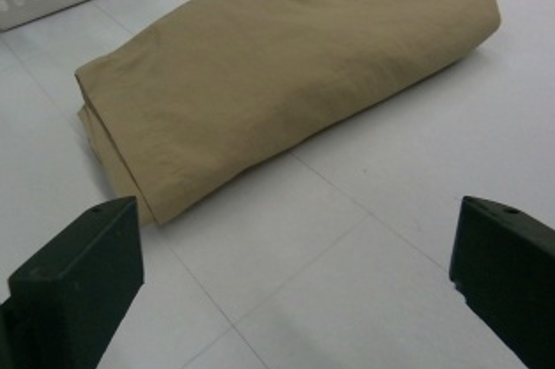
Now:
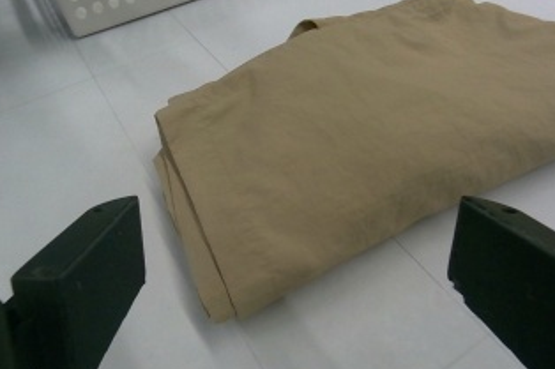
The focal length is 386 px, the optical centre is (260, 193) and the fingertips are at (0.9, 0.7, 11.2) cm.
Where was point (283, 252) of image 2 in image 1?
[188, 160]
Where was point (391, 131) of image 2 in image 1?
[272, 58]
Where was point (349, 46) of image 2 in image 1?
[239, 1]
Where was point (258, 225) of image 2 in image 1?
[166, 141]
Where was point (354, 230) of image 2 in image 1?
[247, 137]
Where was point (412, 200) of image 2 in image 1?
[295, 111]
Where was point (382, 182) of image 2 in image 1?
[267, 97]
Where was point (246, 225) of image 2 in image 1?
[155, 142]
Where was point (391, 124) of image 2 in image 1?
[272, 53]
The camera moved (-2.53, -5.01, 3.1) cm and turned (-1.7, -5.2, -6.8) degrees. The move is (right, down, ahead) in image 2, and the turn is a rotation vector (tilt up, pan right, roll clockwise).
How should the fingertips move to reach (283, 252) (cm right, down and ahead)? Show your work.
In image 1: (188, 160)
Lens distortion: small
Without the rotation = (188, 160) rotated by (1.7, 5.2, 6.8) degrees = (229, 143)
Shift in y = 143 - 252 = -109 px
Pixels from centre = 143 - 193 = -50 px
Depth = (focal length * move down - pixels from centre * move ahead) / shift = (386 * (-5.01) - (-50) * 3.1) / (-109) = (-1933.86 - (-155)) / (-109) = -1778.86 / (-109) = 16.3 cm
Right of the camera = (x - centre x) * depth / focal length = (283 - 260) * 16.3 / 386 = 1.0 cm
Down from the camera = (y - centre y) * depth / focal length = (252 - 193) * 16.3 / 386 = 2.5 cm
Offset = (right, down, depth) - fingertips = (1.0, 2.5, 16.3) - (0.9, 0.7, 11.2) = (0.1, 1.8, 5.1) cm
If I closed now, would that point be between the fingertips? no
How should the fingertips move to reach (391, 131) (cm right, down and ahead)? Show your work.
In image 1: (272, 58)
Lens distortion: small
Without the rotation = (272, 58) rotated by (1.7, 5.2, 6.8) degrees = (324, 48)
Shift in y = 48 - 131 = -83 px
Pixels from centre = 48 - 193 = -145 px
Depth = (focal length * move down - pixels from centre * move ahead) / shift = (386 * (-5.01) - (-145) * 3.1) / (-83) = (-1933.86 - (-449.5)) / (-83) = -1484.36 / (-83) = 17.9 cm
Right of the camera = (x - centre x) * depth / focal length = (391 - 260) * 17.9 / 386 = 6.1 cm
Down from the camera = (y - centre y) * depth / focal length = (131 - 193) * 17.9 / 386 = -2.9 cm
Offset = (right, down, depth) - fingertips = (6.1, -2.9, 17.9) - (0.9, 0.7, 11.2) = (5.2, -3.6, 6.7) cm
If I closed now, would that point be between the fingertips? no
